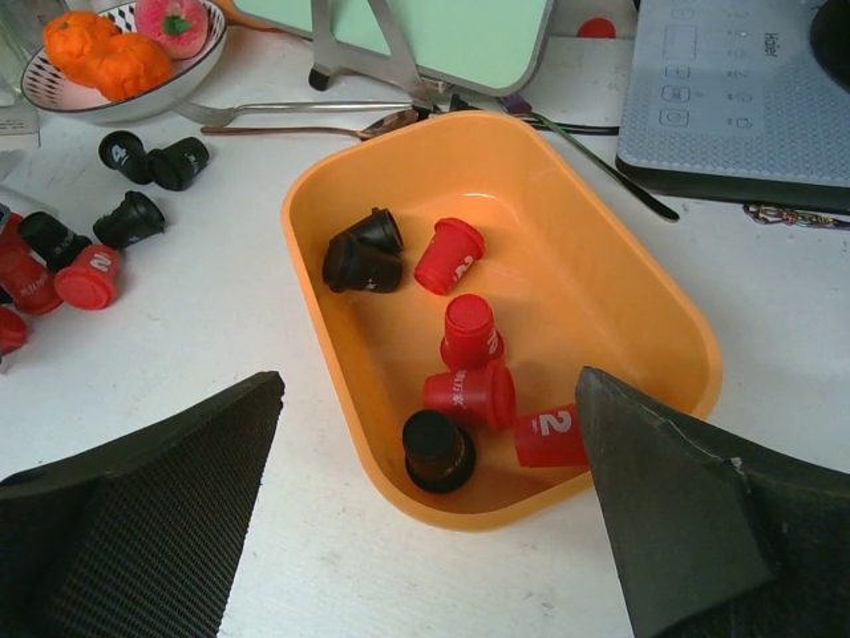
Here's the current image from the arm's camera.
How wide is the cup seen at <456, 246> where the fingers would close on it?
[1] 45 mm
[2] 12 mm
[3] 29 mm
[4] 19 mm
3
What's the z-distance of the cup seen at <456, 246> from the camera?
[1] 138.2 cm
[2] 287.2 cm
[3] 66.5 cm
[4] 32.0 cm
4
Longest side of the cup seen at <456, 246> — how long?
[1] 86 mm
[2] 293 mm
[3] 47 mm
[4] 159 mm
3
